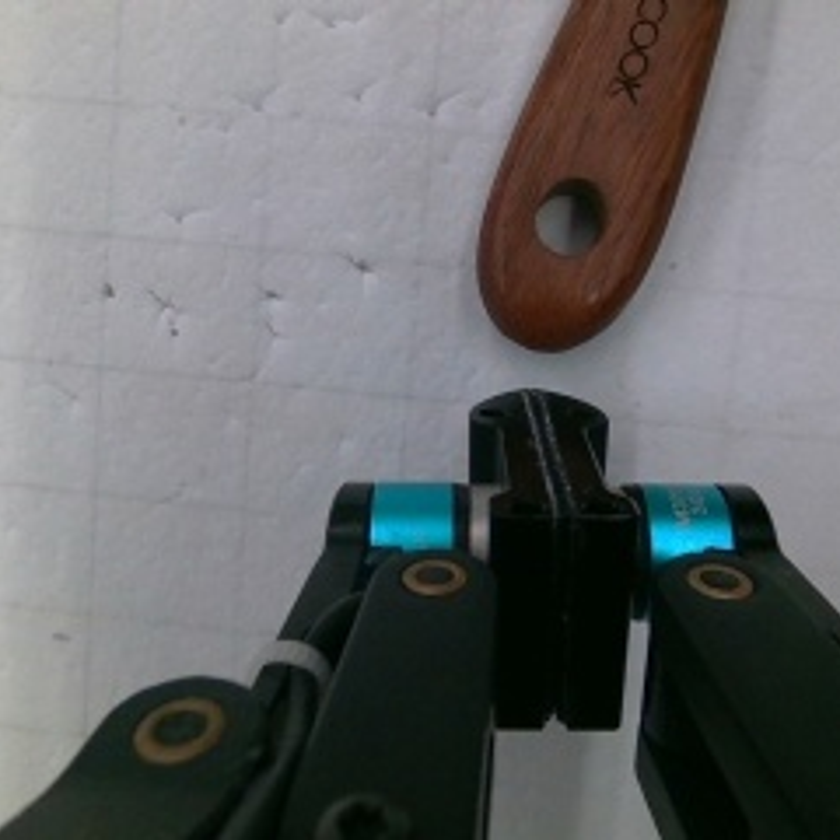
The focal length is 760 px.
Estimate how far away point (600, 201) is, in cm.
10.2
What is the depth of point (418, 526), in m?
0.076
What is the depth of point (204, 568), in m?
0.118
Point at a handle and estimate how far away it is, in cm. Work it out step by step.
Location: (603, 131)
Endpoints: (513, 136), (676, 190)
Span in pixels = sqrt((676 - 513)**2 + (190 - 136)**2) = 172 px
True span ~ 2.3 cm
Depth = focal length * true span / span in pixels = 760 * 2.3 / 172 = 10.2 cm
